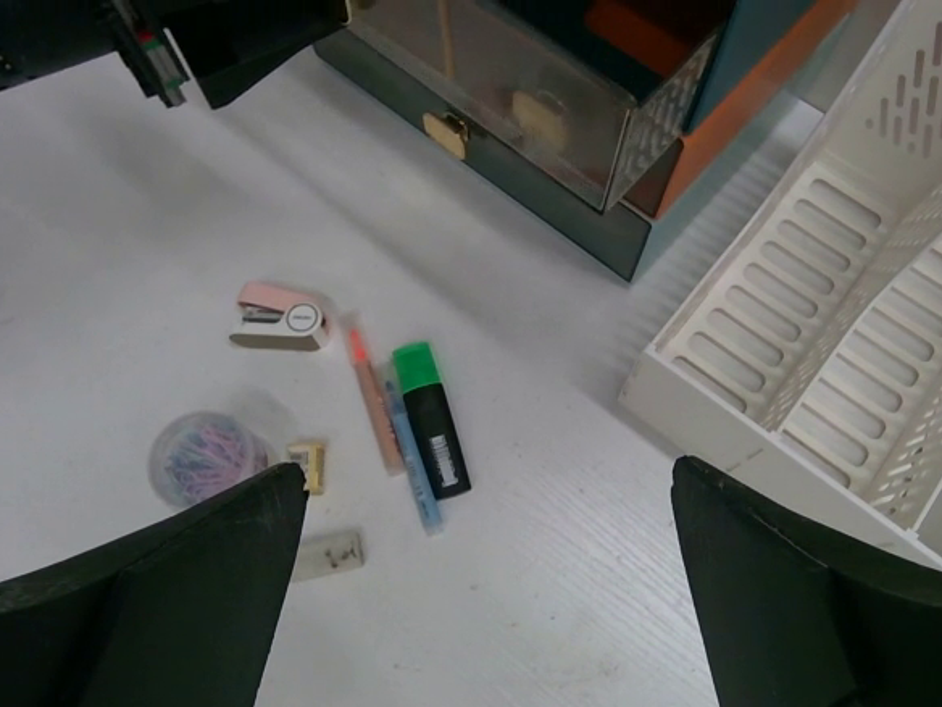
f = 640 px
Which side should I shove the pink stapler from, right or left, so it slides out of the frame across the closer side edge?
right

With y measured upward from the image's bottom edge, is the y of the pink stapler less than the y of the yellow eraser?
no

